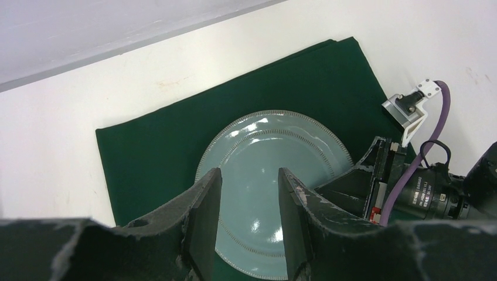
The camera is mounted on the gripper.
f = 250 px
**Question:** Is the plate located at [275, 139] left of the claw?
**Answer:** No.

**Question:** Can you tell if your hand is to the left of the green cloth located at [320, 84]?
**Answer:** Yes.

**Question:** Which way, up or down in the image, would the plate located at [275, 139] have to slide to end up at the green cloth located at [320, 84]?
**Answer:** Up.

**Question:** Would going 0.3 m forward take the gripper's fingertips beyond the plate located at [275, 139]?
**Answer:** Yes.

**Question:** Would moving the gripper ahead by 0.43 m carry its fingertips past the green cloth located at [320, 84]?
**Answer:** Yes.

